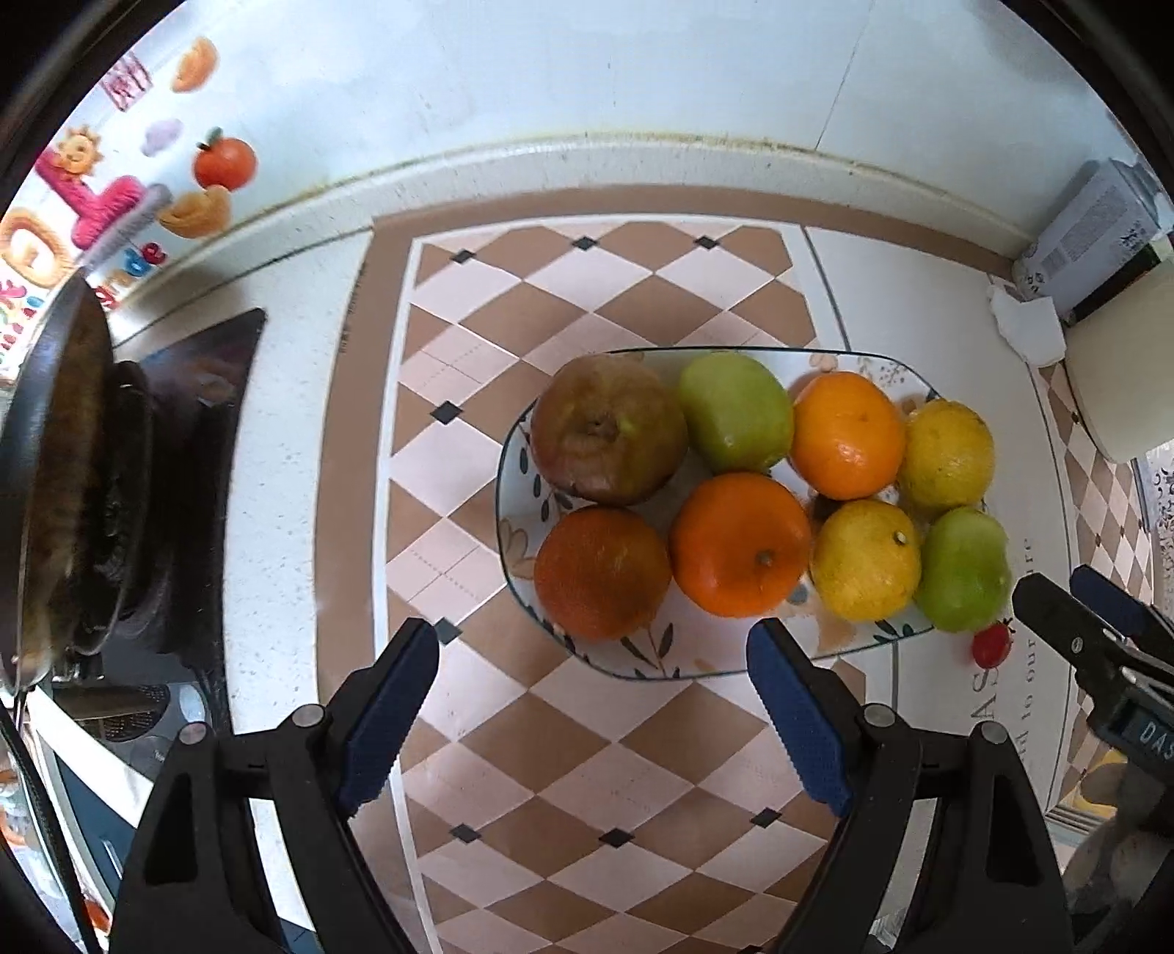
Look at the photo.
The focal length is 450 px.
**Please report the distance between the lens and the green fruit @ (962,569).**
15.0 cm

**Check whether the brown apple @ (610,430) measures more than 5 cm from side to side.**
Yes

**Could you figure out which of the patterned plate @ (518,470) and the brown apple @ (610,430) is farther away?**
The patterned plate

